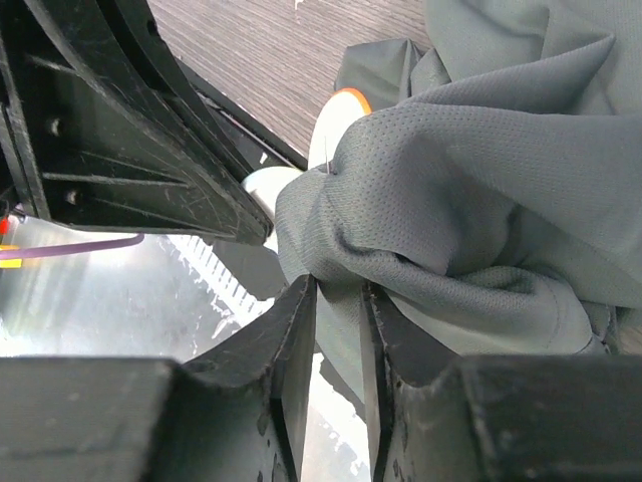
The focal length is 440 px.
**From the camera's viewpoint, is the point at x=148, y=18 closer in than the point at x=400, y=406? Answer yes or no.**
no

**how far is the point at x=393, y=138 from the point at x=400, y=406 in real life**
~7.3 cm

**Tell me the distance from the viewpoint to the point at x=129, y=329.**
~46.6 cm

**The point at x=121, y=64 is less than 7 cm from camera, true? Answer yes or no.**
no

